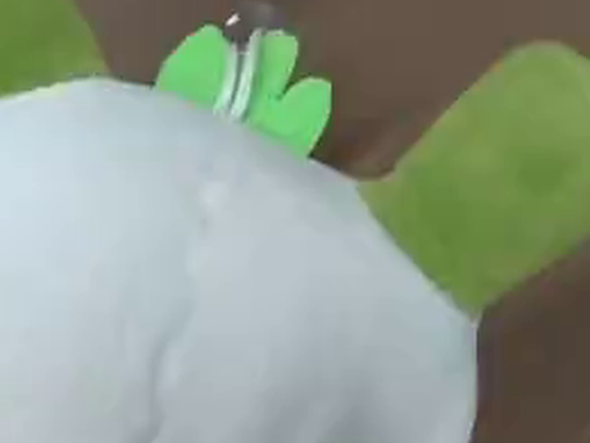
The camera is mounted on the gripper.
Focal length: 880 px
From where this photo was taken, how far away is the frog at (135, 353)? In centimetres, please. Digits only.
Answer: 11.8
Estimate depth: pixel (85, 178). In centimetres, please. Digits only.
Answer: 12.8
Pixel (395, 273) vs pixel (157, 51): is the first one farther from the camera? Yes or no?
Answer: no
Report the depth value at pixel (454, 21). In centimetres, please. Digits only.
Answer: 26.9
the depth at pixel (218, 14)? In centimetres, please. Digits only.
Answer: 26.1
